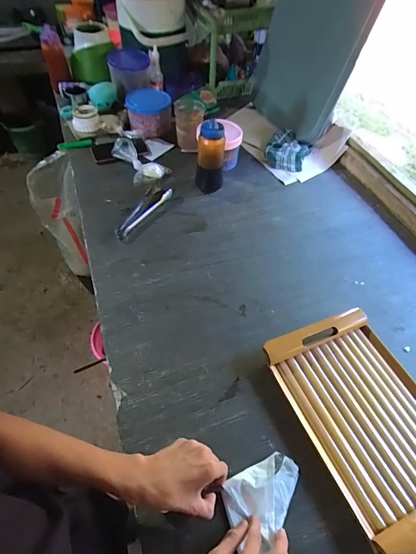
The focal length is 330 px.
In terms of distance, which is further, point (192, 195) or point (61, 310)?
point (61, 310)

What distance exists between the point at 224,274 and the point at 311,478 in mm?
414

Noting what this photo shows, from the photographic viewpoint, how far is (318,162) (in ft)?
3.40

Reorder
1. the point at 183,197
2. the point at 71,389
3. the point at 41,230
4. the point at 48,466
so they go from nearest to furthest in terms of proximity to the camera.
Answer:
the point at 48,466 < the point at 183,197 < the point at 71,389 < the point at 41,230

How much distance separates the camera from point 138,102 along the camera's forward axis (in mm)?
1059

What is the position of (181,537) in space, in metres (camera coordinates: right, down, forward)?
(-0.037, 0.362, 0.457)

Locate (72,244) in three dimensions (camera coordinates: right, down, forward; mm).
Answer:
(-686, -163, 1666)

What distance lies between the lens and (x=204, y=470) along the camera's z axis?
430 mm

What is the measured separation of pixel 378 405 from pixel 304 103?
93.9 centimetres

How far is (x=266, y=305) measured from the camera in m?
0.70

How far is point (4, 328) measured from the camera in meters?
1.76

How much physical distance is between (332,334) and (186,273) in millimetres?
330

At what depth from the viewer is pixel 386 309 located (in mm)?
714

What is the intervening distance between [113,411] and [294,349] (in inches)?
45.08

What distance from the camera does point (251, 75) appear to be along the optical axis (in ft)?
4.21

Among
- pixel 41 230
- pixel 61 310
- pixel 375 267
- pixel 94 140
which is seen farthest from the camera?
pixel 41 230

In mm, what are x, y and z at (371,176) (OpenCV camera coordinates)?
(465, -285, 938)

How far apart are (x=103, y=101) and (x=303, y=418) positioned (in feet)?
3.89

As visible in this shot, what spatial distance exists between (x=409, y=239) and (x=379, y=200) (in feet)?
0.47

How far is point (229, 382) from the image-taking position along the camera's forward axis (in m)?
0.60

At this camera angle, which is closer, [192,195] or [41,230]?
[192,195]

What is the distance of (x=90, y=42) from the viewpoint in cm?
121.6

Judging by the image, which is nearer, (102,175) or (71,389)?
(102,175)
